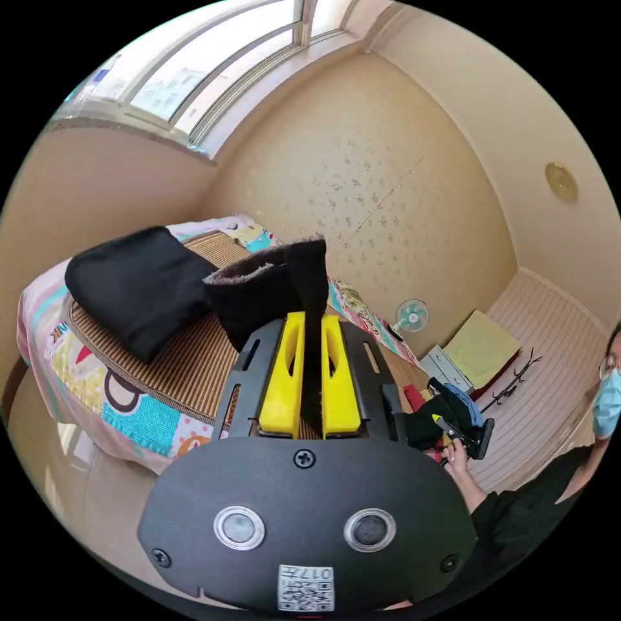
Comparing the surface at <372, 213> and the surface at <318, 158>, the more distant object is the surface at <372, 213>.
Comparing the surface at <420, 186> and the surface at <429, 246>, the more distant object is the surface at <429, 246>.
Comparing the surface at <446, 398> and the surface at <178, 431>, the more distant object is the surface at <446, 398>.
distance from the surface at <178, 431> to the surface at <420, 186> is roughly 227 centimetres
